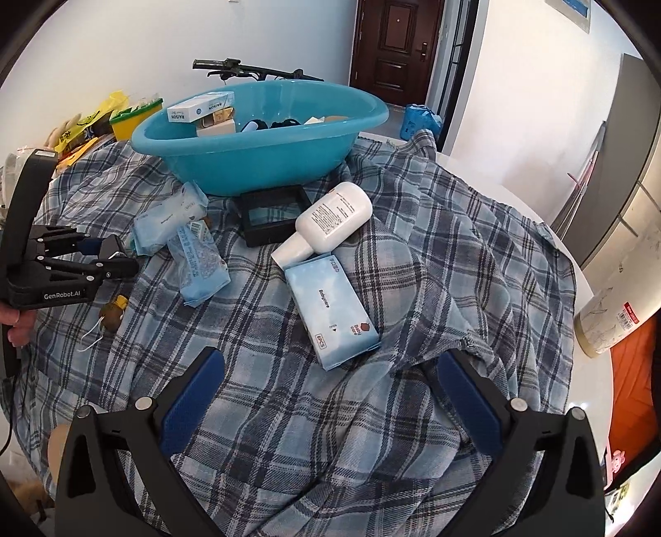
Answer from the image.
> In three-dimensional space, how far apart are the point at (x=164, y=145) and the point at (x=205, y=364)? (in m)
My estimate is 0.199 m.
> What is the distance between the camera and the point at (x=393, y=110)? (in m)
3.033 m or so.
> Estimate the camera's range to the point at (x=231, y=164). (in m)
Estimated at 0.207 m.
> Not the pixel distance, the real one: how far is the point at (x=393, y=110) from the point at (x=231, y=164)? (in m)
It comes to 3.777 m.
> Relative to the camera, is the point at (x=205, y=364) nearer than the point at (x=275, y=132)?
Yes.
